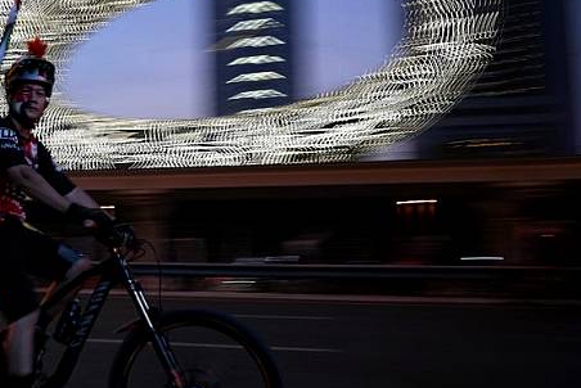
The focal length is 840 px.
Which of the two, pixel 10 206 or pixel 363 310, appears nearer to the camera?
pixel 10 206

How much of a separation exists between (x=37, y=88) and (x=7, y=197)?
1.72 feet

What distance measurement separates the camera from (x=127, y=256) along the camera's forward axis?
378 centimetres

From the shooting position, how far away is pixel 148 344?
3.53m

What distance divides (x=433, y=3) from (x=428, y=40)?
1994mm

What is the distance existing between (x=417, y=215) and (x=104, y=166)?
1564 centimetres

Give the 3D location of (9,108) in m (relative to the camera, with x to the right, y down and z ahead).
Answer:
(-1.28, -0.39, 3.75)

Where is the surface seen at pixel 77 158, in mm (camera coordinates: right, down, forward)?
(-11037, -1831, 43028)

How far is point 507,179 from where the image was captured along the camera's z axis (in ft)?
115

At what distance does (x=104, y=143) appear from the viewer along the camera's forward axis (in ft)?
141

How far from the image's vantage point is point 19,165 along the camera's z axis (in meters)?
3.58

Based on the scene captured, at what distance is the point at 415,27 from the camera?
40.2m

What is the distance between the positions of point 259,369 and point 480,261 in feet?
64.7

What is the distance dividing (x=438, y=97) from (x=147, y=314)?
3701 cm

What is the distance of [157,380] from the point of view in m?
3.54

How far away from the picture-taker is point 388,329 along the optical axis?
8.80 metres

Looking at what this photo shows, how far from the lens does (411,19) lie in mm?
40250

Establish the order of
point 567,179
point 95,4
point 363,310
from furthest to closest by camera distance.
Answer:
point 95,4, point 567,179, point 363,310

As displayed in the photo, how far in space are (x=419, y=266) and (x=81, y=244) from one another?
626cm

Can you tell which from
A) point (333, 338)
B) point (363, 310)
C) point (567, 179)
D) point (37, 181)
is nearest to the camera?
point (37, 181)

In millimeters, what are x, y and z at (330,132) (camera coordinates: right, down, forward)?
(1903, -2911, 40416)

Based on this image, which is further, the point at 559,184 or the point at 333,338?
the point at 559,184

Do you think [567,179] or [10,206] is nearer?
[10,206]
